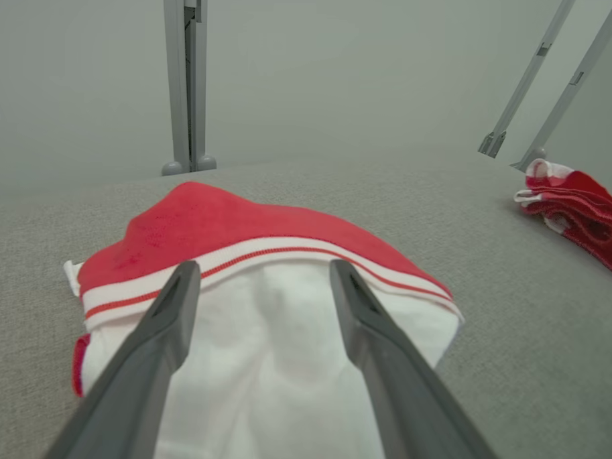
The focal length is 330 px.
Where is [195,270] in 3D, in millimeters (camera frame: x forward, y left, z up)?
(93, 32, -12)

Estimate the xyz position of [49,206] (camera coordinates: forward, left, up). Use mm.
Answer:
(259, 221, 20)

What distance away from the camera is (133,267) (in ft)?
0.406

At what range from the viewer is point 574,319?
0.260 metres

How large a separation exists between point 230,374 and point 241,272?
0.116 ft

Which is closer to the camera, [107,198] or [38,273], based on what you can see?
[38,273]

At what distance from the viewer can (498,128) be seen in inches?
42.05

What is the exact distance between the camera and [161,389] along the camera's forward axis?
0.068 metres

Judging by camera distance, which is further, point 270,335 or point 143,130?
point 143,130

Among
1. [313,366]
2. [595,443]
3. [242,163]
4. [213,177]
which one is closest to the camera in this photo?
[313,366]

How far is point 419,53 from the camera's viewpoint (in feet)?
2.592

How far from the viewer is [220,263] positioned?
0.392 ft

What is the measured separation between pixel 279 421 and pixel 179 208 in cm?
9.3

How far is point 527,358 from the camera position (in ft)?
0.714

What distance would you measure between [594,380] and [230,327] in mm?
247

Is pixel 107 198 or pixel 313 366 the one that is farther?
pixel 107 198

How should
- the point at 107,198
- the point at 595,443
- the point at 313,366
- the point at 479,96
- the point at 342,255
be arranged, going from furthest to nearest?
1. the point at 479,96
2. the point at 107,198
3. the point at 595,443
4. the point at 342,255
5. the point at 313,366

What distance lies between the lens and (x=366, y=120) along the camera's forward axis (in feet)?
2.711

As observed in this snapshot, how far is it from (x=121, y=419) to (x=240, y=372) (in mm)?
54

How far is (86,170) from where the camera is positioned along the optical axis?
20.71 inches

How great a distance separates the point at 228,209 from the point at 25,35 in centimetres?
48.0

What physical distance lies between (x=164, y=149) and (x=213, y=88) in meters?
0.140

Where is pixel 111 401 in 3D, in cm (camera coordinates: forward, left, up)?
(5.7, 3.7, -3.3)
